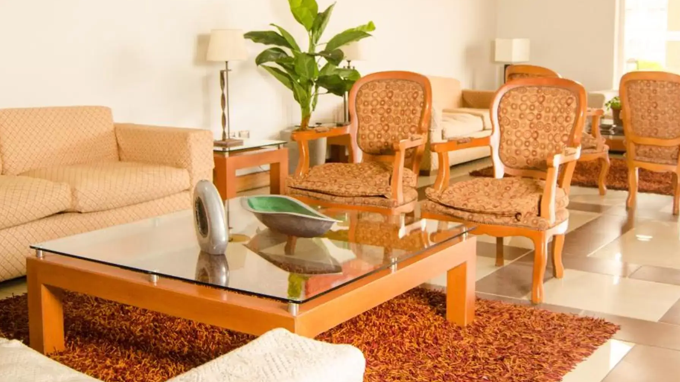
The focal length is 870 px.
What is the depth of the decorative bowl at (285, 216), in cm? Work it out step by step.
Opposite edges: (243, 199), (332, 229)
Actual size ≈ 37.8 cm
Apparent size = √((332 − 243)² + (229 − 199)²) = 94 px
Depth = focal length × actual size ÷ apparent size = 870 × 37.8 ÷ 94 = 349.9 cm
